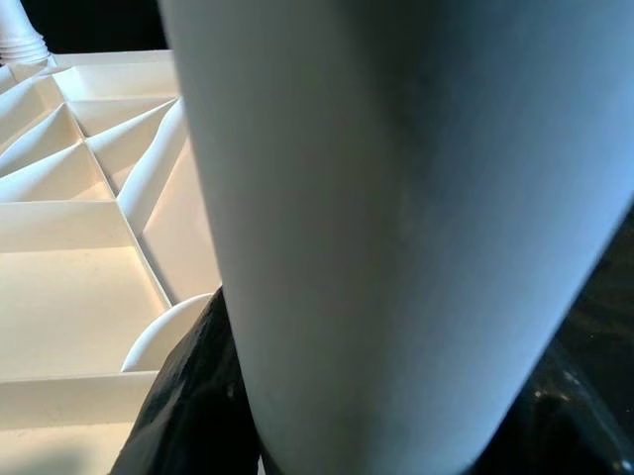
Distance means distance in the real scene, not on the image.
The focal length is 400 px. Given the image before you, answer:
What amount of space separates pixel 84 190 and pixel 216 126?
0.199 metres

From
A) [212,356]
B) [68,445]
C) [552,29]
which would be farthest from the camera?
[68,445]

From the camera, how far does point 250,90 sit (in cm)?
4.2

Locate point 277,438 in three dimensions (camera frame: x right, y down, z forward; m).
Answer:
(-0.006, 0.031, 0.061)

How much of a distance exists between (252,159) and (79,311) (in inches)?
6.09

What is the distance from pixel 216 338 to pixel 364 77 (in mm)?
45

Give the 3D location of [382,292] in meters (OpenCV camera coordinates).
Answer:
(0.008, 0.007, 0.049)

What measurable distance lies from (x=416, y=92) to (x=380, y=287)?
0.075 ft

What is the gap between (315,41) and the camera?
3.6cm

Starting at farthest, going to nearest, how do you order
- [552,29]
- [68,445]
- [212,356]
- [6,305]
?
[6,305] → [68,445] → [212,356] → [552,29]

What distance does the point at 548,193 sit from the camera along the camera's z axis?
0.045 metres

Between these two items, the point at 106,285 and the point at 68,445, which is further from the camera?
the point at 106,285

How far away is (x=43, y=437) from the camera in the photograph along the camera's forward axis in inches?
4.78

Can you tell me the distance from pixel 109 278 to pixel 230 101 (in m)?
0.160

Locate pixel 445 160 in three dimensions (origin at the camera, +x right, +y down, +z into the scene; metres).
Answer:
(0.013, -0.007, 0.041)

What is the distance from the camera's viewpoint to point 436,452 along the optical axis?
0.055m

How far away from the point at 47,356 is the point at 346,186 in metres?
0.153

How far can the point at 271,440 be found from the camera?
0.202 ft

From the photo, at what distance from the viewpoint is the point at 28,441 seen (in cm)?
12.1

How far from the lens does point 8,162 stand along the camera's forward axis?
8.84 inches

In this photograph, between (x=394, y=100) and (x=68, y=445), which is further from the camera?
(x=68, y=445)

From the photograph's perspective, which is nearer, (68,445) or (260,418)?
(260,418)

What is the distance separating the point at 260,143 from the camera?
4.3 centimetres
